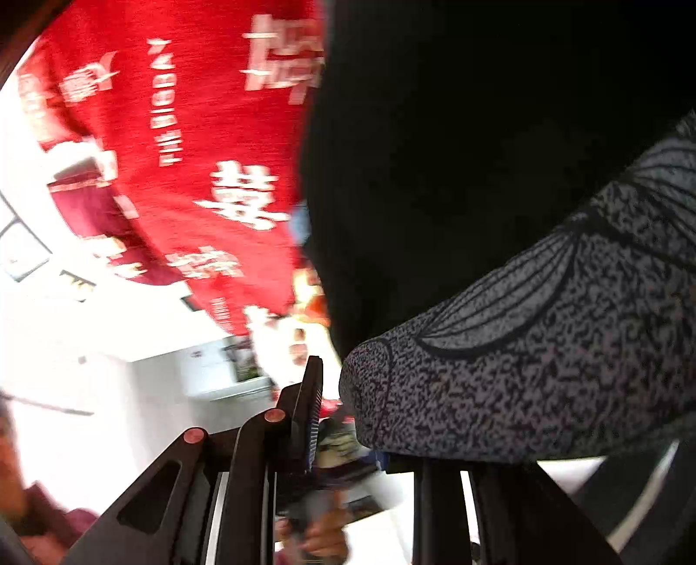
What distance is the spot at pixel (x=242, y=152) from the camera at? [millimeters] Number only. 452
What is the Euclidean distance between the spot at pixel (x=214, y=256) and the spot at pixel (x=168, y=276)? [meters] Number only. 0.295
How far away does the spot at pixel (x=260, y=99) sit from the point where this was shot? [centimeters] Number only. 35.8
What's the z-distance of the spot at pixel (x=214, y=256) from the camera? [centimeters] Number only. 85.2
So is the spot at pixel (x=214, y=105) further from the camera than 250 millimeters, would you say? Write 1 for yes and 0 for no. 1
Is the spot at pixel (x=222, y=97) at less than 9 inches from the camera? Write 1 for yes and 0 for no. 0
